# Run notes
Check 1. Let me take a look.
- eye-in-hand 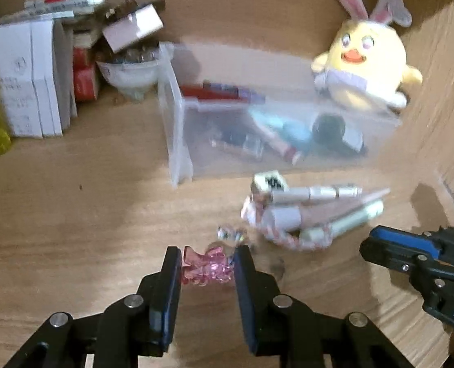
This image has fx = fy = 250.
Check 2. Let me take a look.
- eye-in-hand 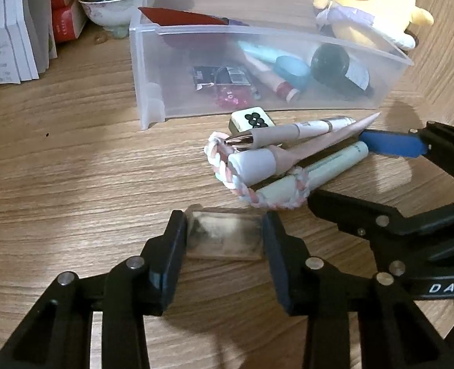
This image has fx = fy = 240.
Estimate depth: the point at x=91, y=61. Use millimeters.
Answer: That's 198 mm.
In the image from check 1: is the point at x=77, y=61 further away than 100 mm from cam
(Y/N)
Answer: Y
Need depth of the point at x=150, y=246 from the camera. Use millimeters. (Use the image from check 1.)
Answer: Approximately 164 mm.
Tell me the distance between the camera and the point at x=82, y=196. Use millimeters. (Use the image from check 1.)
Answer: 182 mm or so.
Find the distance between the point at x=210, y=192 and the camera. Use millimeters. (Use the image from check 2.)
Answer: It's roughly 146 mm from the lens.
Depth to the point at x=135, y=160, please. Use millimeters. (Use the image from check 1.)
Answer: Its depth is about 223 mm.
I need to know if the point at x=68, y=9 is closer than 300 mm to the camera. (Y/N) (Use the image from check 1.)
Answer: Y
